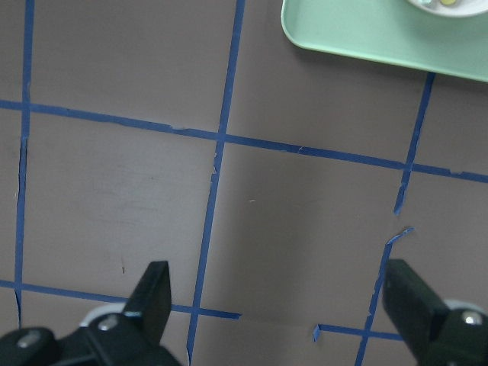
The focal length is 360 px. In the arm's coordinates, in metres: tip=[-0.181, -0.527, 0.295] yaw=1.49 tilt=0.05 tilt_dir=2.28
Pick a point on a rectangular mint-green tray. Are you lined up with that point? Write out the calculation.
Rectangular mint-green tray: at (392, 32)
Where the gripper would land: (256, 174)
Offset right in the picture ≈ 0.160 m
Offset up in the picture ≈ 0.164 m
Picture right, in the arm's axes = (cos(yaw), sin(yaw)) = (cos(1.49), sin(1.49)) = (0.081, 0.997)
Picture up, in the arm's axes = (-sin(yaw), cos(yaw)) = (-0.997, 0.081)
Move = offset right · picture right + offset up · picture up = 0.160 · (0.081, 0.997) + 0.164 · (-0.997, 0.081) = (-0.151, 0.173) m
New position = tip + move = (-0.181, -0.527) + (-0.151, 0.173) = (-0.332, -0.354) m
Distance to move = √((-0.151)² + 0.173²) = 0.230 m
Lined up (within 0.02 m)? 0.230 ≥ 0.02, so no
